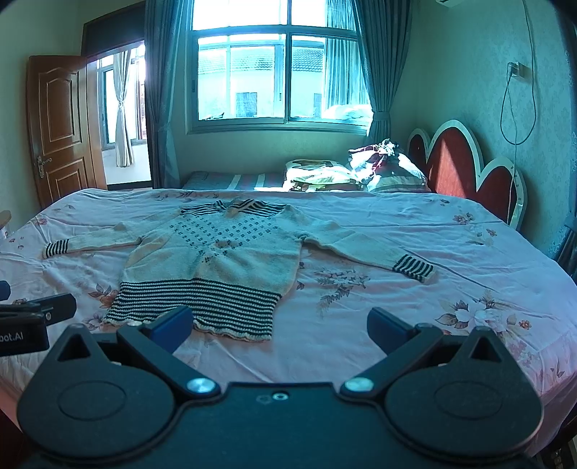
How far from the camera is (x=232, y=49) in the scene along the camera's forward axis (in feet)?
6.31

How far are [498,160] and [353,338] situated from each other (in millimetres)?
1429

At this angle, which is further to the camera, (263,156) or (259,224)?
(263,156)

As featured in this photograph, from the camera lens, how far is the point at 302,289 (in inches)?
19.45

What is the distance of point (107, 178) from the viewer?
3.30m

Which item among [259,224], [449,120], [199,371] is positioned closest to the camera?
[199,371]

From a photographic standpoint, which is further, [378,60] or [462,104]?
[378,60]

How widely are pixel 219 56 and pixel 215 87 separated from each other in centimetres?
31.6

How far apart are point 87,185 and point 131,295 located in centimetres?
256.2

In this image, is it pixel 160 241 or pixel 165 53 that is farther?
pixel 165 53

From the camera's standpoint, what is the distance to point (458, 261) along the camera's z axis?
563 mm

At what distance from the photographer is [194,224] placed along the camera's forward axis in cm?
71.9

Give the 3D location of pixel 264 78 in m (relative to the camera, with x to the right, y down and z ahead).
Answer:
(-0.167, -1.517, 2.087)

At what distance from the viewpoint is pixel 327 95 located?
214.0 centimetres

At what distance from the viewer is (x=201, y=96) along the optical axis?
2122 millimetres

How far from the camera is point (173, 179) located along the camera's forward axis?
2.23 m

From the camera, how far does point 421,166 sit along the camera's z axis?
195.4 cm

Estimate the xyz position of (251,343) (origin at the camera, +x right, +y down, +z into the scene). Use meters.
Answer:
(-0.046, 0.143, 0.376)

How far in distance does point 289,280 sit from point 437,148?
6.056 feet

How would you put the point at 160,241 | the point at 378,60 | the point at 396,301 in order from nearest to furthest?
1. the point at 396,301
2. the point at 160,241
3. the point at 378,60

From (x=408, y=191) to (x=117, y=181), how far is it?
3.68 m

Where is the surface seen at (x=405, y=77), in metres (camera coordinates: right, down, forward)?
(1.093, -1.492, 1.856)

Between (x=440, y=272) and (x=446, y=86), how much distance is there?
5.924 ft
